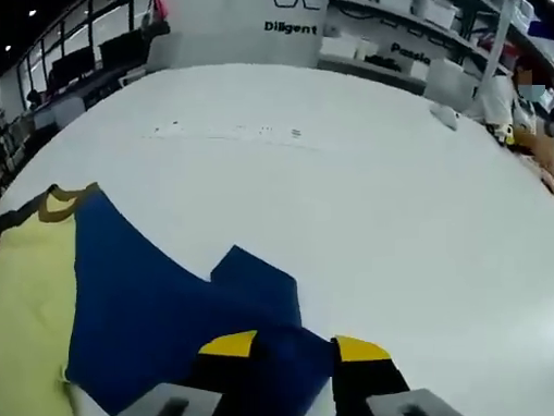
Q: Taking depth into account, what's the distance between pixel (343, 46) and pixel (418, 159) in m? Answer in JSON.
A: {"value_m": 1.671}
Q: Which is at a greater distance from the camera, pixel (205, 95) or pixel (418, 159)? Answer in JSON.
A: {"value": "pixel (205, 95)"}
Q: How far into the scene is pixel (193, 106), counting from the camera in m? Answer in JSON.
A: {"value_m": 0.404}
Q: Give me the depth of pixel (369, 232). [m] Answer in JSON.
A: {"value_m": 0.195}
Q: Please tell me whether pixel (343, 46) or pixel (290, 43) is farther from the camera. Answer in JSON.
A: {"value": "pixel (290, 43)"}
Q: what depth is pixel (381, 68) at
[m] Answer in JSON.
A: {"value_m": 1.422}
Q: What's the straight distance from pixel (205, 95) over to pixel (193, 106) in m? Answer in JSON.
A: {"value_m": 0.073}
